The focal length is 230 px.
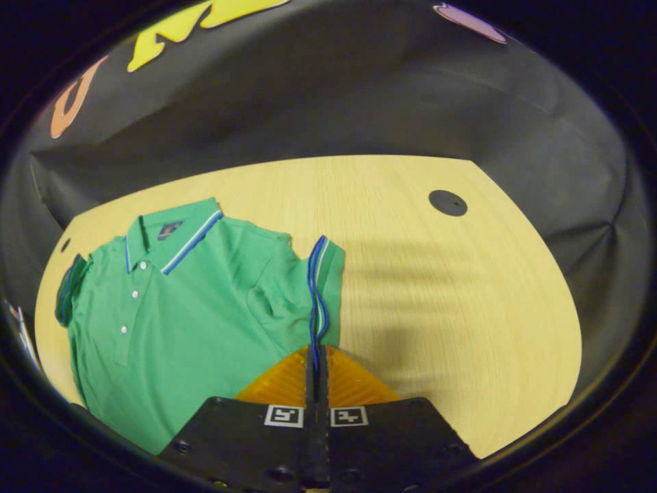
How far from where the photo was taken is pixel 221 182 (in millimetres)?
311

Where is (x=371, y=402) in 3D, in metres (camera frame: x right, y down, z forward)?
(0.020, 0.077, 0.072)

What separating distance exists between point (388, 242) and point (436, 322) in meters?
0.096

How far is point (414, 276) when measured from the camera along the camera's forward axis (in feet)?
0.591

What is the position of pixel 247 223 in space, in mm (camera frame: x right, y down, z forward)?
(-91, -30, 234)

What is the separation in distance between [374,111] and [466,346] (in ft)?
1.216

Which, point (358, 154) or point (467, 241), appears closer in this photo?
point (467, 241)

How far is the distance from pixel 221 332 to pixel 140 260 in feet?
0.533

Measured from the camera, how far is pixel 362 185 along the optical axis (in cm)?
27.9

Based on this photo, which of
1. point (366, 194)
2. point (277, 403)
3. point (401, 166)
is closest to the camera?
point (277, 403)

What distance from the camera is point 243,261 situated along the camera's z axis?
0.646 ft

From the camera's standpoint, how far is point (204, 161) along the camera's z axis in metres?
0.360

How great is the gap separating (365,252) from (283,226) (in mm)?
91

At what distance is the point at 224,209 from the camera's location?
26.0 centimetres

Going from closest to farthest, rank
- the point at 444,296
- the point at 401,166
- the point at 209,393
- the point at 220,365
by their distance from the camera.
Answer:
the point at 209,393 < the point at 220,365 < the point at 444,296 < the point at 401,166

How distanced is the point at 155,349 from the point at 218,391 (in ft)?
0.241

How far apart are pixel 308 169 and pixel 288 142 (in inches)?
3.44

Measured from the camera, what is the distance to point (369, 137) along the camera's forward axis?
0.334 metres

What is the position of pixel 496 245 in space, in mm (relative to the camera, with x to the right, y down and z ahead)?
(194, -3, 200)

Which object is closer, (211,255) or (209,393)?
(209,393)

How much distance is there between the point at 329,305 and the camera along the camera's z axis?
0.545ft

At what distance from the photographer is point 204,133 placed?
30.4cm

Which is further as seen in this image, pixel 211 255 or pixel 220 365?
pixel 211 255
